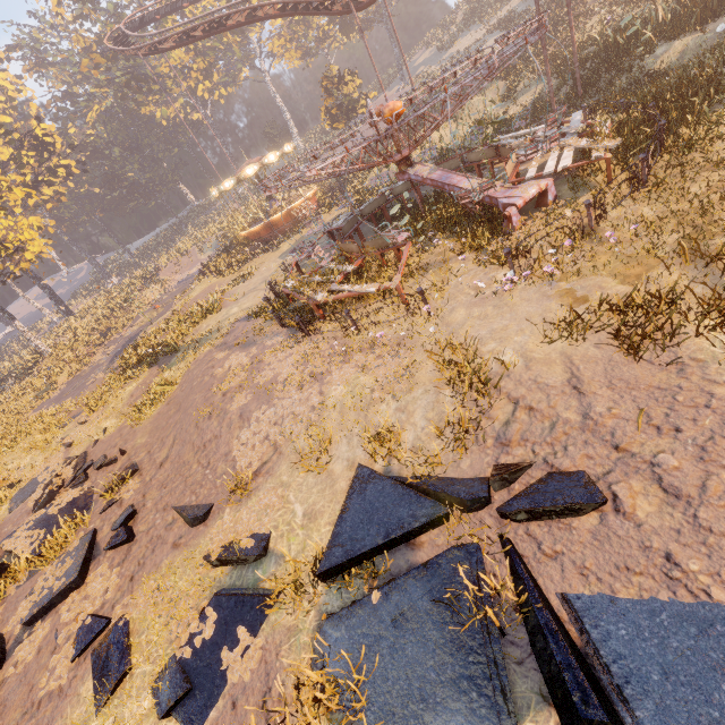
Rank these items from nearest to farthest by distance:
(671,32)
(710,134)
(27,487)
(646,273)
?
(646,273)
(710,134)
(27,487)
(671,32)

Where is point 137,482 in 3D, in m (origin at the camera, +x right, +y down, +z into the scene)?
(-5.99, 3.19, 9.66)

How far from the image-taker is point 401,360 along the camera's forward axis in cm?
764

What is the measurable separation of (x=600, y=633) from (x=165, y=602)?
20.4 feet

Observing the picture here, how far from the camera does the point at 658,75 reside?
14.4 meters

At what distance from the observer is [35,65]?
64438 millimetres

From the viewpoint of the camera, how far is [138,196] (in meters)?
59.9

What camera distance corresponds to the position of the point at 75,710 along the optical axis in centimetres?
537

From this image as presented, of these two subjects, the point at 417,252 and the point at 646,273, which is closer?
the point at 646,273

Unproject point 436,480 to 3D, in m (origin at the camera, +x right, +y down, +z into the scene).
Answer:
(1.12, 1.78, 5.46)

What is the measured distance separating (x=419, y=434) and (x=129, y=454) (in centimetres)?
976

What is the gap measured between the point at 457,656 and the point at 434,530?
4.74ft

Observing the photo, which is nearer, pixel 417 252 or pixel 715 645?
pixel 715 645

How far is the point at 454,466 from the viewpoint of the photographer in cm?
555

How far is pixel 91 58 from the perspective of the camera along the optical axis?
150ft

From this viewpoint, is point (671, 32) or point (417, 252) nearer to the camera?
point (417, 252)

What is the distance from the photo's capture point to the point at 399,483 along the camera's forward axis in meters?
5.51

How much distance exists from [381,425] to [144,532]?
5.77m

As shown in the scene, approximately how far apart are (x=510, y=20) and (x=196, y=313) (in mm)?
43241

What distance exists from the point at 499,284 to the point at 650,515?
5.49 m

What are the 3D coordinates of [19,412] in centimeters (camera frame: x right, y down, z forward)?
(-2319, 341, 2453)

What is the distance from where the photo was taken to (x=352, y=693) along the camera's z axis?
392 cm

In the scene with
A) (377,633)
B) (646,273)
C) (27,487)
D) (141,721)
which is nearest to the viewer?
(377,633)
